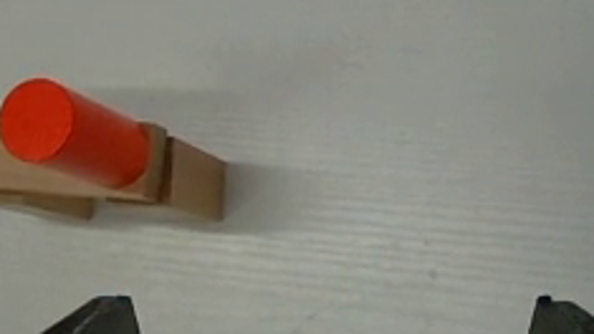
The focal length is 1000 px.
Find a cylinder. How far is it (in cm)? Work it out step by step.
Location: (51, 127)
Opposite edges: (62, 170), (86, 98)
Size in the image = √((86 - 62)² + (170 - 98)²) = 76 px
True size ≈ 2.2 cm
Distance = focal length · true size / size in the image = 1000 · 2.2 / 76 = 28.9 cm
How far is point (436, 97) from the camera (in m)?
0.365
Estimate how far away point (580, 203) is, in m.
0.346
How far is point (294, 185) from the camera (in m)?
0.373
